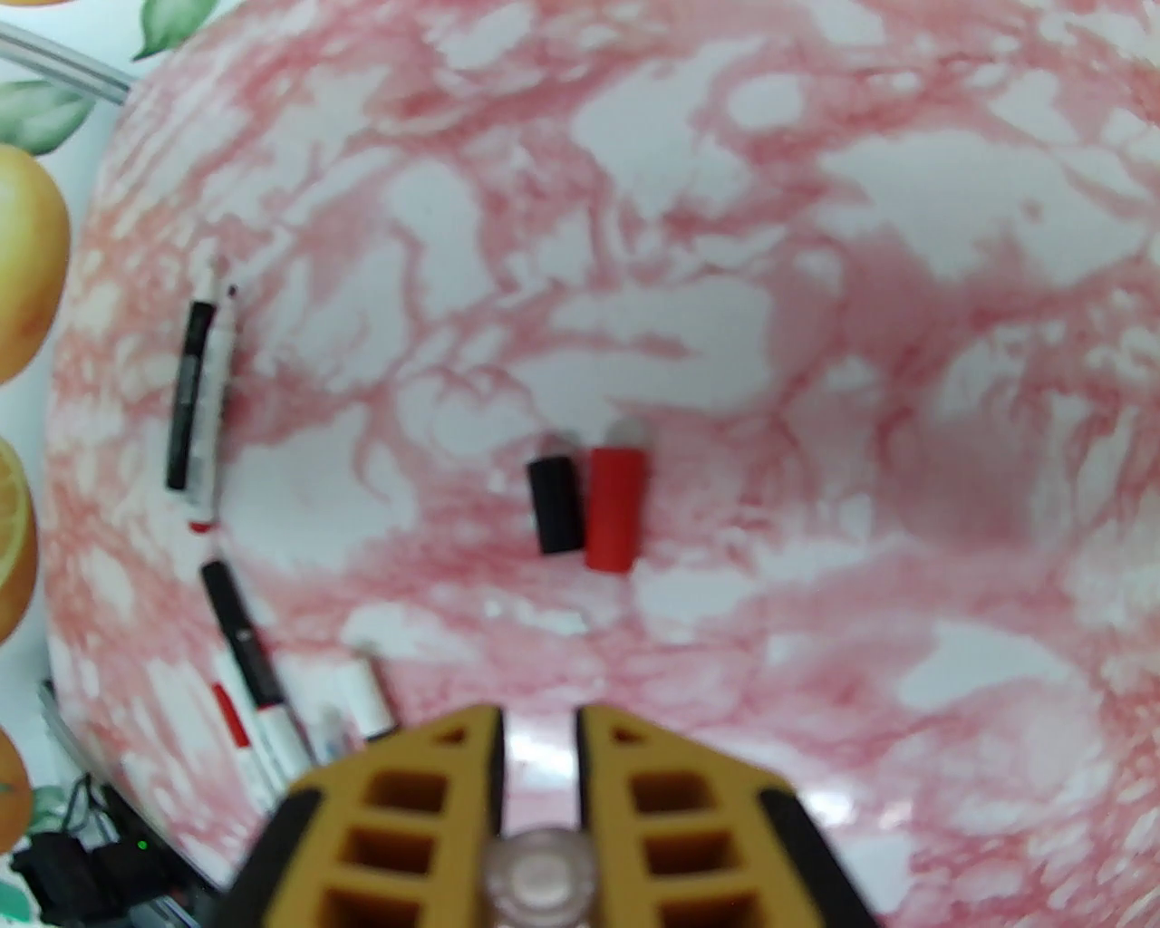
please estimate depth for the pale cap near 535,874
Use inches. 2.0
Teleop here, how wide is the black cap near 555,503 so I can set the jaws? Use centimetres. 1.6
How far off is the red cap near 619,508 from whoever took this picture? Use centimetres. 18.0
